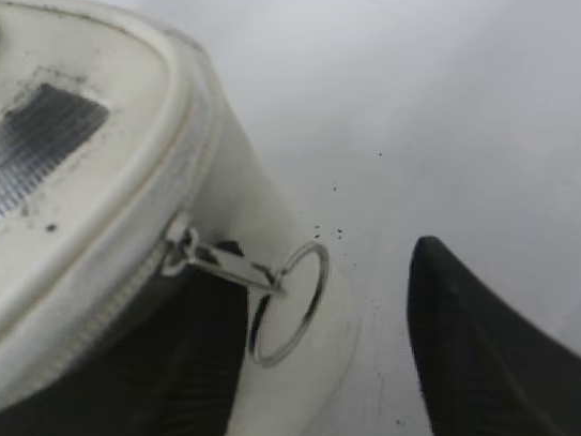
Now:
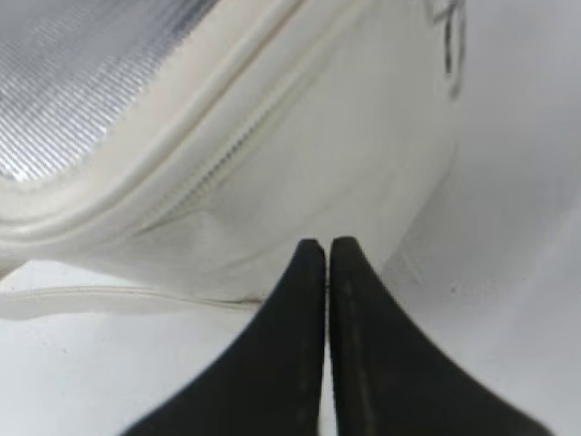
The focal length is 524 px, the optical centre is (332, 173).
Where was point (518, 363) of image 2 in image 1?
out of view
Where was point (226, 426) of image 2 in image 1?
on the gripper
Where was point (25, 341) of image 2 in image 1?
out of view
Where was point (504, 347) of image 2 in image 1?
out of view
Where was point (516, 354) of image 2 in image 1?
out of view
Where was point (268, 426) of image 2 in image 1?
on the gripper
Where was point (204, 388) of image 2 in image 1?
on the gripper
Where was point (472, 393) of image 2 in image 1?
on the gripper
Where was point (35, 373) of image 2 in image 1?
out of view
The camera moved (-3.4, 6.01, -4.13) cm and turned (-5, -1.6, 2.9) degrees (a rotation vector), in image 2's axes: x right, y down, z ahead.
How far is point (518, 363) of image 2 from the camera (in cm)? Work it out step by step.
In image 1: out of view, so can't triangulate
Depth by eye ≈ 14.5 cm
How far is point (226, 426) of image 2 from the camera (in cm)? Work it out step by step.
In image 1: it moves with the camera, so can't triangulate
Depth by eye ≈ 5.8 cm
